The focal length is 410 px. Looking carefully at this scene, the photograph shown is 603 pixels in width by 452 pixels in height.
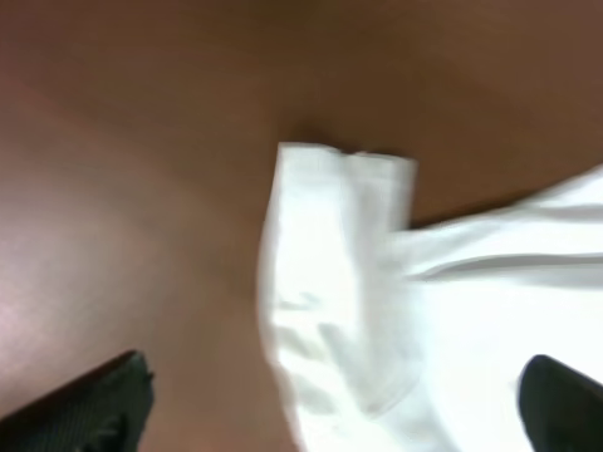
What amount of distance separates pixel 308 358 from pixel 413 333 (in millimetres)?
77

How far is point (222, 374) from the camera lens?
0.989 ft

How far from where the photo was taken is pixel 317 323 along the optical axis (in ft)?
0.954

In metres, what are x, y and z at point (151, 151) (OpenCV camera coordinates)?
(-0.114, -0.057, 0.323)

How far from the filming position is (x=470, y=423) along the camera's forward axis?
266 millimetres

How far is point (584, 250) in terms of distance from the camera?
0.260 meters

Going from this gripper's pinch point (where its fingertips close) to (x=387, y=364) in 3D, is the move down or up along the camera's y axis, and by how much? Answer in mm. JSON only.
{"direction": "down", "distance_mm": 62}

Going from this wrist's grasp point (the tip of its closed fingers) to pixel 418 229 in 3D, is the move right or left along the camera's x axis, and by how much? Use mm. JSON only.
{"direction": "right", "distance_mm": 75}

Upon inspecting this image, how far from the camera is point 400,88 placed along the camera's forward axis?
29.1 centimetres

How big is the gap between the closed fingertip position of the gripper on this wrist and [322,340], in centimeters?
20.0

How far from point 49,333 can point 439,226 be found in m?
0.306

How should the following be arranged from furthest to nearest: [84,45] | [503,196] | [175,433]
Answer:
[84,45] > [175,433] > [503,196]

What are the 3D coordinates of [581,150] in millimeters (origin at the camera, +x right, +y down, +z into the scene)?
(193, -52, 264)

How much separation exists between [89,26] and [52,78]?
0.169ft

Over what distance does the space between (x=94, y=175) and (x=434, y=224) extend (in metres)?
0.262

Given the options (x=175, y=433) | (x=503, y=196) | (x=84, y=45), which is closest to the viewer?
(x=503, y=196)

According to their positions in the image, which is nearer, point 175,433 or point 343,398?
point 343,398

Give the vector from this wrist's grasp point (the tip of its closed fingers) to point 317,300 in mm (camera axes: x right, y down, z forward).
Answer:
(4, 19, 197)

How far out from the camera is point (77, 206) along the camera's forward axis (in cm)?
33.2

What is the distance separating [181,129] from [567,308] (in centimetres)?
30.5

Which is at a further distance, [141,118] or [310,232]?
[141,118]

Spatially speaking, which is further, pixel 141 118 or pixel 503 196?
pixel 141 118

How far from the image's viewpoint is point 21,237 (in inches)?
13.36

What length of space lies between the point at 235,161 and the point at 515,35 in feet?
0.730

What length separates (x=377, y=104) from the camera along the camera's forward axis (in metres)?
0.293

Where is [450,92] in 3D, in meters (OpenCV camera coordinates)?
(0.107, -0.096, 0.284)

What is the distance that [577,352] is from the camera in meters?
0.256
